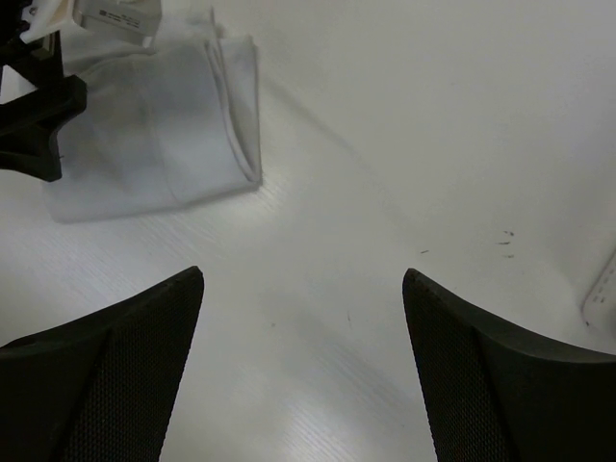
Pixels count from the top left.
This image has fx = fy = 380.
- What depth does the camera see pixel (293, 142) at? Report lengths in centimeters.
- approximately 35.9cm
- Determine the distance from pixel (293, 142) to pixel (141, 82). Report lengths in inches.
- approximately 6.0in
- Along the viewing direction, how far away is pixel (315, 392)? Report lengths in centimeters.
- approximately 35.8cm
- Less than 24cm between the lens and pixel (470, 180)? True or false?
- false
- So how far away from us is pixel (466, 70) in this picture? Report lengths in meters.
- approximately 0.369m
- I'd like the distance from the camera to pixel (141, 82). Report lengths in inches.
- approximately 13.8in
